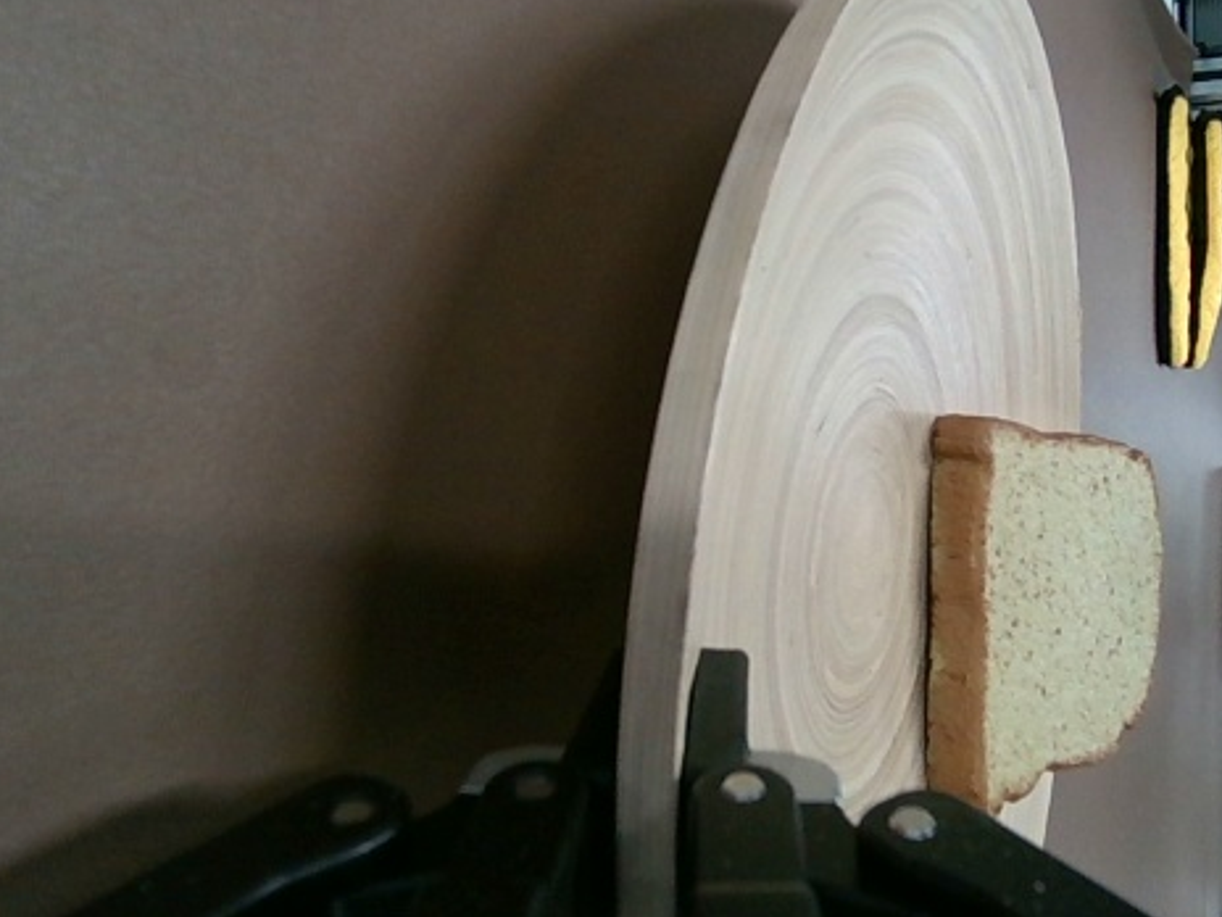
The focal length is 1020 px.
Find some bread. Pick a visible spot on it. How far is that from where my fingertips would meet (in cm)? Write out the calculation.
Where the fingertips would meet: at (671, 709), depth ≈ 16.4 cm
Bread: at (1057, 602), depth ≈ 31.7 cm
Ahead = object depth − fingertip depth = 31.7 − 16.4 = 15.3 cm
Right of the fingertips ≈ 11.1 cm
Down from the fingertips ≈ 2.5 cm
Distance = √(ahead² + right² + down²) = √(15.3² + 11.1² + 2.5²) = 19.1 cm
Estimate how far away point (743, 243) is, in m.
0.138
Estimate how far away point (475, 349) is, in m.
0.159
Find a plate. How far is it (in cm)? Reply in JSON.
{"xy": [859, 312], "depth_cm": 24.1}
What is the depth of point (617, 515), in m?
0.191
